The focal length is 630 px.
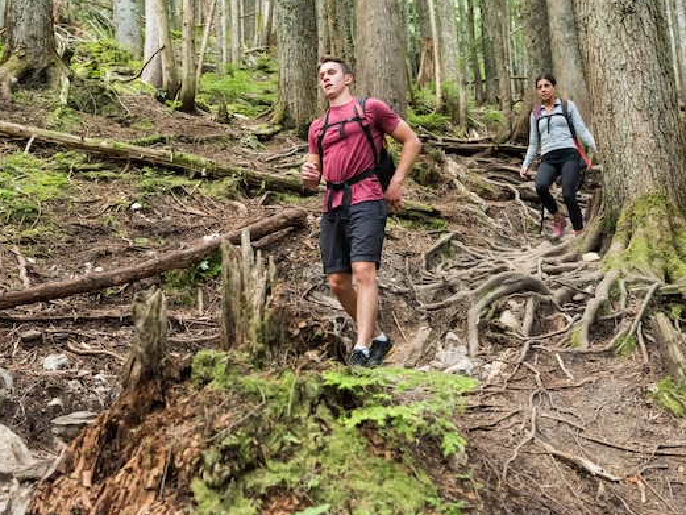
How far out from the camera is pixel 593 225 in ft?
21.2

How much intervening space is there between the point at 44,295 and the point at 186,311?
1.19m

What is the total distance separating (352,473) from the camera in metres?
2.55

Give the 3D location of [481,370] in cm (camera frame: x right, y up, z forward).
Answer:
(110, -90, 500)

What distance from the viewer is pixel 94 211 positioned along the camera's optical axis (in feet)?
21.6

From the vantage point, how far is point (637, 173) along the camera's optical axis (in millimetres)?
5869

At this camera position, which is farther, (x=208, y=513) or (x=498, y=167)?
(x=498, y=167)

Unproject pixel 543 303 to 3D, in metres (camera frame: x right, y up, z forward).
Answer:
(1.80, -0.42, 5.68)

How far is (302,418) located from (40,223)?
15.1 feet

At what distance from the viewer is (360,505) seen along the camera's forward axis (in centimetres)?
240

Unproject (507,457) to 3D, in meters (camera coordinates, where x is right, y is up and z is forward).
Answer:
(0.94, -1.14, 3.59)

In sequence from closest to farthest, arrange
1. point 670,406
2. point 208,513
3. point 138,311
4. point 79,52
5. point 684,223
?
point 208,513 < point 138,311 < point 670,406 < point 684,223 < point 79,52

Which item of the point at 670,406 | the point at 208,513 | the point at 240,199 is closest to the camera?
the point at 208,513

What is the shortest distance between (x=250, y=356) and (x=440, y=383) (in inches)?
35.3

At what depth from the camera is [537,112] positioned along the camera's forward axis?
306 inches

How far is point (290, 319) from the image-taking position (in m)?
3.15

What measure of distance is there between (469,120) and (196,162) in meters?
9.74

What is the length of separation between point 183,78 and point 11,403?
787cm

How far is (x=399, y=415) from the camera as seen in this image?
9.27 ft

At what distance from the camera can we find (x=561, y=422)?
418 cm

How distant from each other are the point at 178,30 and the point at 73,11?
19.9 ft

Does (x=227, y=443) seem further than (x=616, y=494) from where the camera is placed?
No

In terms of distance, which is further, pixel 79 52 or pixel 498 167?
pixel 79 52
